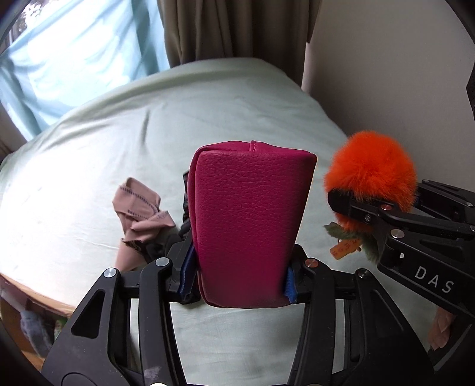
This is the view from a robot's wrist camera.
With x counting up from the image's left edge, would assigning the small orange tag at x=344, y=248's x to the magenta pouch by mistake give an x that is too large or too small? Answer: too large
Suppose a coordinate system puts the small orange tag at x=344, y=248 at a lower x than the magenta pouch. Toward which image side, left or right, does x increase? Answer: left
